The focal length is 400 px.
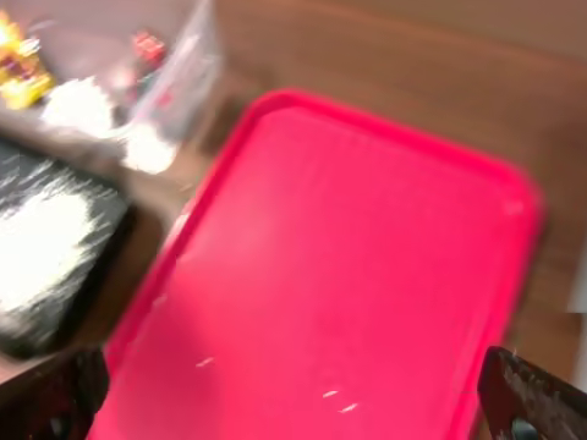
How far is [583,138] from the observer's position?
0.40 meters

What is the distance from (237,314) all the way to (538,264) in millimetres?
278

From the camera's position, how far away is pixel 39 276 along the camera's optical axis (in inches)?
15.59

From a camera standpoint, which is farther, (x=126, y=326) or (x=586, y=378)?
(x=126, y=326)

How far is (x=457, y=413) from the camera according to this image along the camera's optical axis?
32.0cm

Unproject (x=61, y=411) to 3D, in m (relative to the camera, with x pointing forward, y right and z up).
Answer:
(0.078, -0.046, -0.038)

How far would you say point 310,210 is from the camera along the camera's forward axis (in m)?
0.40

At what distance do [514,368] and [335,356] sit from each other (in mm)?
280

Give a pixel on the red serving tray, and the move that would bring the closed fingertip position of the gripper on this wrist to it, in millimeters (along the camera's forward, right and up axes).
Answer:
(329, 245), offset (287, 35, 11)

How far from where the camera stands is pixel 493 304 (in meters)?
0.35

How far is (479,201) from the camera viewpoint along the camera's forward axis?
382mm

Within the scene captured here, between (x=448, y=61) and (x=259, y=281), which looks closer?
(x=259, y=281)

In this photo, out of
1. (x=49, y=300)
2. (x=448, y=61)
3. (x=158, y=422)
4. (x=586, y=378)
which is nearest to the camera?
(x=586, y=378)

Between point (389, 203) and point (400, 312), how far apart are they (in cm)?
10.5

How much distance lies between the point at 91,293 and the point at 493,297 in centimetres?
37.5

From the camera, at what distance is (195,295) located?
37.6 centimetres

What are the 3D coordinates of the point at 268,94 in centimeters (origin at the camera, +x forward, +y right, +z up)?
(43.4, -2.8, 13.7)

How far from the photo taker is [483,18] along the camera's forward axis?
17.97 inches
